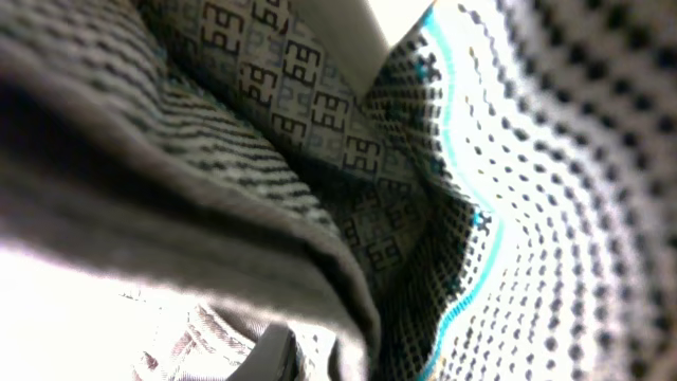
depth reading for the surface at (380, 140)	9.9cm
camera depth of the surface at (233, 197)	7.1cm
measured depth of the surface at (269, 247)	7.5cm
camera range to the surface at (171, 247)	6.4cm
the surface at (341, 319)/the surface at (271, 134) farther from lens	the surface at (271, 134)
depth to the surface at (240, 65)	9.4cm
